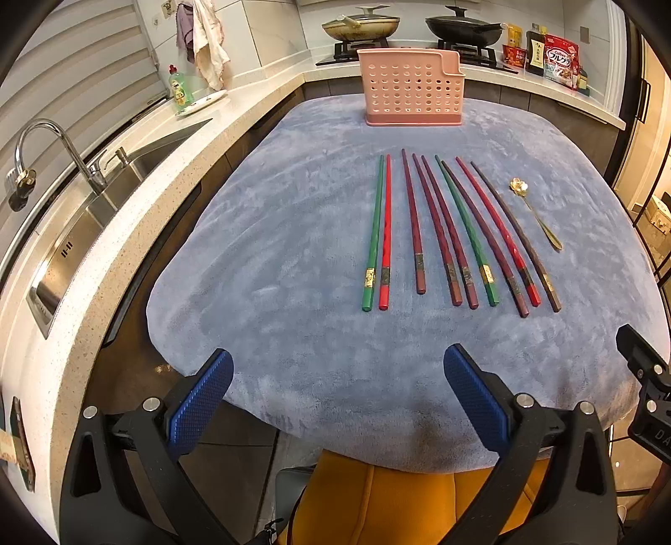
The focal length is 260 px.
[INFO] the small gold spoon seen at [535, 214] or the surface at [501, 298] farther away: small gold spoon seen at [535, 214]
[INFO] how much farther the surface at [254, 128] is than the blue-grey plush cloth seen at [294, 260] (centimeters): 24.8
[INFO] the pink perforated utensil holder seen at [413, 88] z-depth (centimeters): 34.0
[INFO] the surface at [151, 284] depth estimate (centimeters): 29.0
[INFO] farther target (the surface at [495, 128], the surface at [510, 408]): surface at [495, 128]
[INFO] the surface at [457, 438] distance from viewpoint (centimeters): 13.9
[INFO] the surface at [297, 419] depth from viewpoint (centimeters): 17.2
